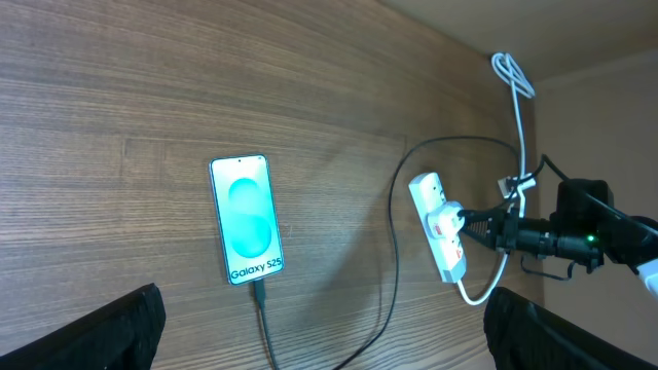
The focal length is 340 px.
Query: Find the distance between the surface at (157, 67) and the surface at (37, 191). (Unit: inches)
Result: Looks like 6.3 inches.
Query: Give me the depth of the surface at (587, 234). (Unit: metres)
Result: Looks like 0.478 metres.
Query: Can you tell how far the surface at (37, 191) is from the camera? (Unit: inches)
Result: It's roughly 11.2 inches from the lens.
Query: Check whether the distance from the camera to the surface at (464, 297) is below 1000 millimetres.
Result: Yes
